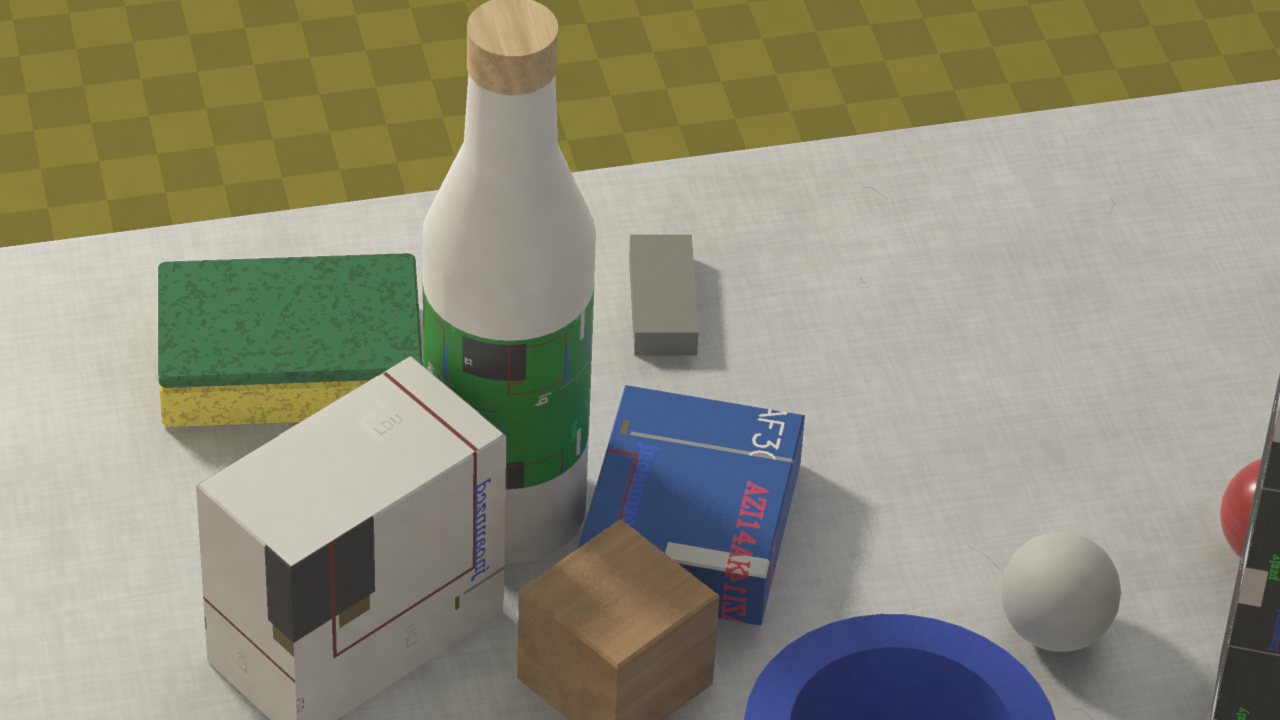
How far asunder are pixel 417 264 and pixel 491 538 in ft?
0.633

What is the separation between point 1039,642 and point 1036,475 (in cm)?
9.7

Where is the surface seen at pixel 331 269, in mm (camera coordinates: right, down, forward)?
(-118, -35, 1515)

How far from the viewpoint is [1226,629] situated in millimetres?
1407

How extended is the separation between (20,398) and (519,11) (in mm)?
300

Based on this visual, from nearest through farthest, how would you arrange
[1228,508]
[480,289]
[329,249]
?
[480,289] → [1228,508] → [329,249]

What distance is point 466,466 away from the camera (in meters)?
1.360

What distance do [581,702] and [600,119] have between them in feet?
4.987

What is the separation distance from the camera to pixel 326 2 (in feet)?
9.698

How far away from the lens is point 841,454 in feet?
4.901

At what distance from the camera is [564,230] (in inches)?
53.18

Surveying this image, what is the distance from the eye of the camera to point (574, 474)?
1435 mm

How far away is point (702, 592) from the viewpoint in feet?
4.516

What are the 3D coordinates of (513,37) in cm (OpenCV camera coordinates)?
(-4.2, -10.6, 130.3)

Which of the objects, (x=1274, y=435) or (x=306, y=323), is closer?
(x=1274, y=435)

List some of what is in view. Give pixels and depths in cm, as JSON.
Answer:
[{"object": "ball", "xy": [1060, 591], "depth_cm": 139.9}, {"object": "box", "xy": [353, 546], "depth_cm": 133.9}]

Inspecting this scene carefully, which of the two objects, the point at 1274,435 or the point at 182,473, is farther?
the point at 182,473

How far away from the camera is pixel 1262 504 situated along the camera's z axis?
1292 mm
